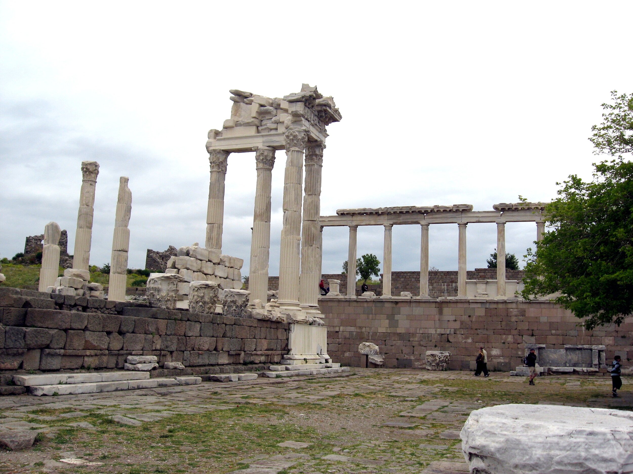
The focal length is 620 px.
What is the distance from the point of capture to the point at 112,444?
641cm

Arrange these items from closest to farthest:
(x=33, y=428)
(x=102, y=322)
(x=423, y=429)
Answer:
(x=33, y=428) → (x=423, y=429) → (x=102, y=322)

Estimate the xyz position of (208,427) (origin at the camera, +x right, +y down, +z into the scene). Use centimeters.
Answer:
(-136, 240, 780)

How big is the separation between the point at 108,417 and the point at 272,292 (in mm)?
25543

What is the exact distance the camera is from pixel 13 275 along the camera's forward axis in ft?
116

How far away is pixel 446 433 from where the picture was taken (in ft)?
27.9

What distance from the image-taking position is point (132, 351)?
12.3m

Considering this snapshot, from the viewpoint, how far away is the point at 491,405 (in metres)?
12.5

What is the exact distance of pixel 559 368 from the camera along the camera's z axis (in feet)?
84.0

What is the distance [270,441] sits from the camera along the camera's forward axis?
23.6 feet

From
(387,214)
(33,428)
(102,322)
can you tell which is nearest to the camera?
(33,428)

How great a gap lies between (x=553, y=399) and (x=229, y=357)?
797 cm

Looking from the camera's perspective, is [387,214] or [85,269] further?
[387,214]

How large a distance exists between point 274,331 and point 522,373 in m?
11.0

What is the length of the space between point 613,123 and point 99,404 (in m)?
12.3

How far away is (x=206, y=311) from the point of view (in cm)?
1566

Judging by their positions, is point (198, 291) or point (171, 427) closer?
point (171, 427)

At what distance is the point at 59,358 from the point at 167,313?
3227mm

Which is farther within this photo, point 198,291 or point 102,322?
point 198,291

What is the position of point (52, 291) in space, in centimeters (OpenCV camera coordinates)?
(-776, 160, 1817)

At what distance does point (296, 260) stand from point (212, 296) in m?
6.12

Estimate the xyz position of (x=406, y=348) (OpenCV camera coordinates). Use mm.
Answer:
(4507, 5620, 31000)

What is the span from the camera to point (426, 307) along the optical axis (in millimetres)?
31234
